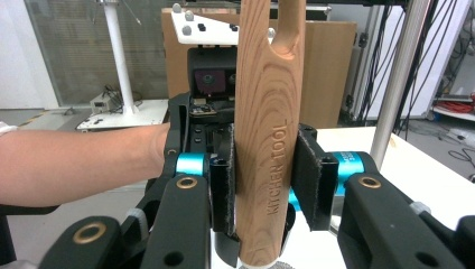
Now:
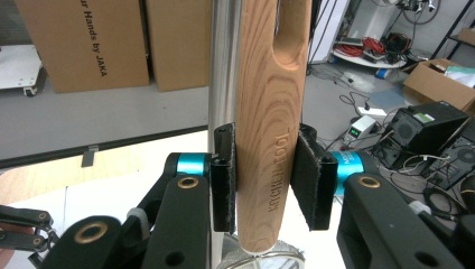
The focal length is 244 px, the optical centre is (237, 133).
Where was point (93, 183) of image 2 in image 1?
hidden
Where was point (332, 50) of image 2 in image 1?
[431, 107]
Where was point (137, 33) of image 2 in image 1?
hidden
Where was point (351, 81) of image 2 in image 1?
[461, 138]
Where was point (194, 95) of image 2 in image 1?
hidden
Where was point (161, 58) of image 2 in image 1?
hidden
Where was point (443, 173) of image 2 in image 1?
out of view
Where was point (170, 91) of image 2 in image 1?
hidden
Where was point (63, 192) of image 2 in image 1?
hidden
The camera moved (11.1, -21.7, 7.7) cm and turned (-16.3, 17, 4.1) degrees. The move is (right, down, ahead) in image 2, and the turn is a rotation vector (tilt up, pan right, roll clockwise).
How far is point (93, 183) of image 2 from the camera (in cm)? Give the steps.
Match in image 1: hidden, so can't triangulate
Estimated depth ≈ 45.3 cm
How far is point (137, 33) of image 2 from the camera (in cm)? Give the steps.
Match in image 1: hidden, so can't triangulate
Estimated depth ≈ 157.6 cm
